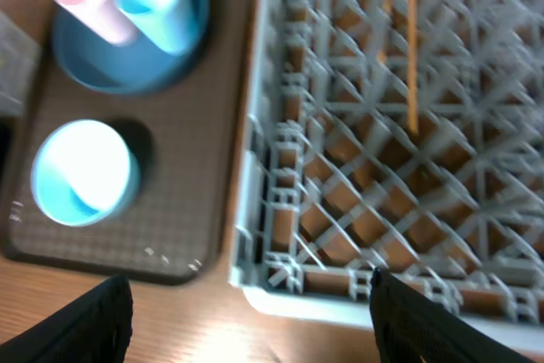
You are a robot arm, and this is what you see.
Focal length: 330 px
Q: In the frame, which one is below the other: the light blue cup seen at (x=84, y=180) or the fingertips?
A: the fingertips
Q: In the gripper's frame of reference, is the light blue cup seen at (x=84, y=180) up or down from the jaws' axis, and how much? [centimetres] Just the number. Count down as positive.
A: 9.9
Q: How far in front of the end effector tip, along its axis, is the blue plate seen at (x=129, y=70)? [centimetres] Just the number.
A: 38.1
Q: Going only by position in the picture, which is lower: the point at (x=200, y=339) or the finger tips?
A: the point at (x=200, y=339)
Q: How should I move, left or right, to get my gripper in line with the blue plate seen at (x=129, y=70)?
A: left
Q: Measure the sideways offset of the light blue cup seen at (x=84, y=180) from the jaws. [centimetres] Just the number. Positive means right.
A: -20.2
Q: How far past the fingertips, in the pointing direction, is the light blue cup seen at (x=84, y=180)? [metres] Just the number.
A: 0.297
